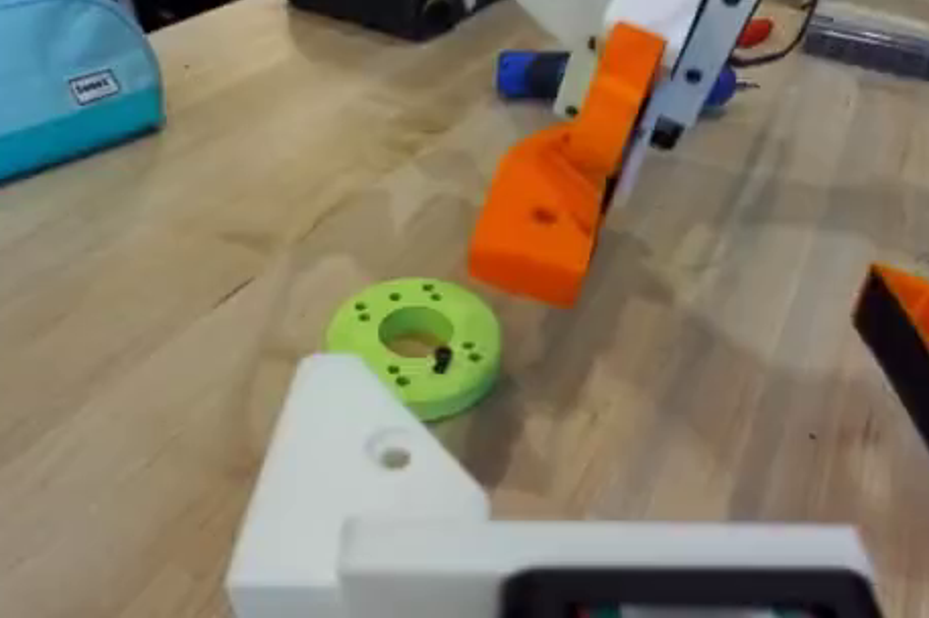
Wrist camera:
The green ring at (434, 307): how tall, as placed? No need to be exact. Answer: 2cm.
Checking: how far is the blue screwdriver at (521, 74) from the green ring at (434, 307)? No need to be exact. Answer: 29cm.
